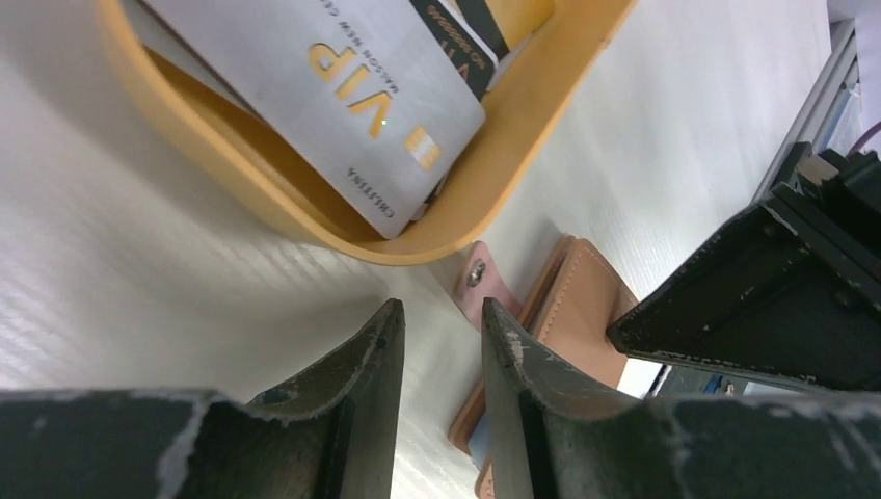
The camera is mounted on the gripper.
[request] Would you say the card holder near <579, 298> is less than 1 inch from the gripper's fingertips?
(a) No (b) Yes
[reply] a
